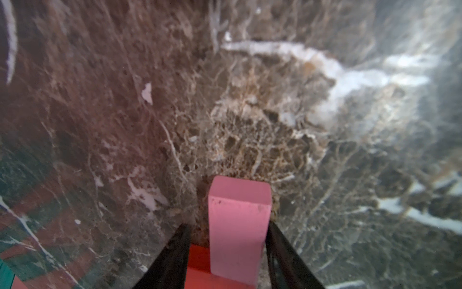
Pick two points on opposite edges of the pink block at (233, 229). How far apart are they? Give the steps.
Real span ~ 2.8 cm
Endpoints: (209, 225), (265, 235)
Apparent span = sqrt((265 - 209)**2 + (235 - 225)**2) = 57 px
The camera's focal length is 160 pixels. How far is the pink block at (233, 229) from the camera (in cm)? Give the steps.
Distance from the camera = focal length * real span / apparent span = 160 * 2.8 / 57 = 7.9 cm
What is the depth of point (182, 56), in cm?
6.6
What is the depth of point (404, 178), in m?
0.068
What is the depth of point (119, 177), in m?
0.103
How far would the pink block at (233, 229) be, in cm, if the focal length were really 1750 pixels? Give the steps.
Distance from the camera = focal length * real span / apparent span = 1750 * 2.8 / 57 = 86.0 cm
